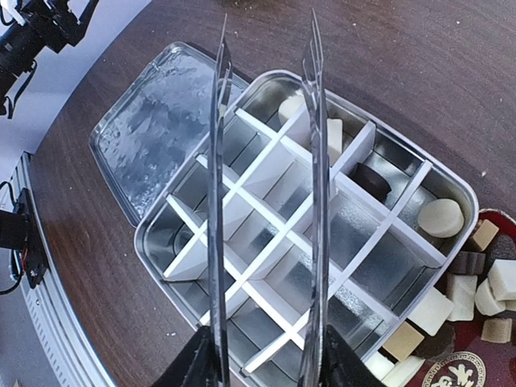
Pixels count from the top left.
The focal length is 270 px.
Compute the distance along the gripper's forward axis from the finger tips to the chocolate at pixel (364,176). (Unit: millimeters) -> 102 mm.
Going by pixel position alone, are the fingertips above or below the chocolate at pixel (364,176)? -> Below.
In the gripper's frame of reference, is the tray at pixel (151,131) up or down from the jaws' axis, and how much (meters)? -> Up: 0.032 m.
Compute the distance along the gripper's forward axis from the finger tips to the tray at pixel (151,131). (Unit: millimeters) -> 239 mm.
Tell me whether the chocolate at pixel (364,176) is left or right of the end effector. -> Right.
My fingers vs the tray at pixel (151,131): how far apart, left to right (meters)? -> Left: 0.133 m.
